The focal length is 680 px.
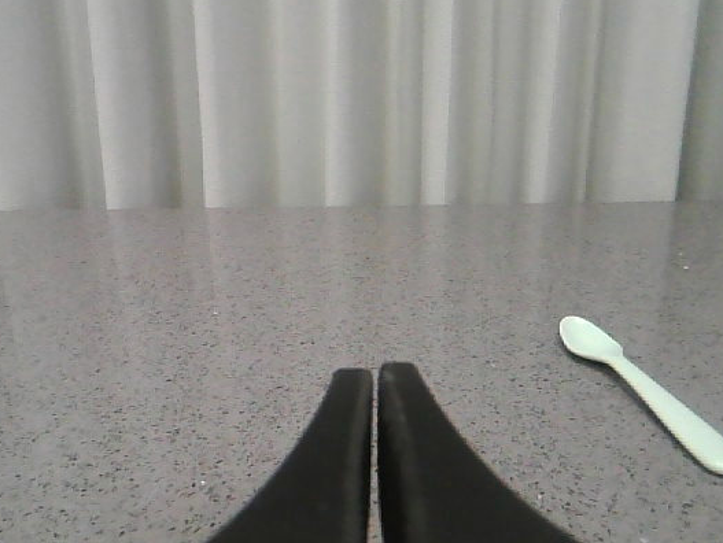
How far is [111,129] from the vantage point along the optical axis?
0.78 metres

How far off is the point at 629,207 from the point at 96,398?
62.4 cm

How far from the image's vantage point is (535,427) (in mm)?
363

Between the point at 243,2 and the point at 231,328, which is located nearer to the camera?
the point at 231,328

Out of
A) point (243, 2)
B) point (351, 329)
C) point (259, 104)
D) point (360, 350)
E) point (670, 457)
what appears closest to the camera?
point (670, 457)

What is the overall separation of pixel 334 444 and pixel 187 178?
79.3 cm

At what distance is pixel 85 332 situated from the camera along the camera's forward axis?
19.06 inches

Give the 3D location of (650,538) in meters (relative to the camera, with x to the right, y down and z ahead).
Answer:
(0.120, 0.110, 0.287)

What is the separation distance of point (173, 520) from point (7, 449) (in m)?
0.11

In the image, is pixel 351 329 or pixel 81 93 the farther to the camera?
pixel 81 93

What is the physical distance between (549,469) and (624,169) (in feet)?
1.96

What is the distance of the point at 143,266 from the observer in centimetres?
61.2

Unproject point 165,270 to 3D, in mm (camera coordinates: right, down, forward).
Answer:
(-173, -1, 604)

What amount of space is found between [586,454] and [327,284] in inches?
10.84

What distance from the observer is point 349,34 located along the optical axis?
75.6 centimetres

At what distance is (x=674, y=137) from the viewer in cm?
79.7

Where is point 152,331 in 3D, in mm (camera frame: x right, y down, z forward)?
(-146, 42, 482)

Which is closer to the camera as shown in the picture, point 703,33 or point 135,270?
point 135,270

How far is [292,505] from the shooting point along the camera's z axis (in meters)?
0.08

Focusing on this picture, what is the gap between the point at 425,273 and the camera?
1.931 feet

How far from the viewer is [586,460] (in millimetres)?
336

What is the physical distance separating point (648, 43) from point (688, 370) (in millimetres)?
498

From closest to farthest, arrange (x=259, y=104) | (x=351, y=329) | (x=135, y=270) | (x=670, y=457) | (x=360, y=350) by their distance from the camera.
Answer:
(x=670, y=457), (x=360, y=350), (x=351, y=329), (x=135, y=270), (x=259, y=104)
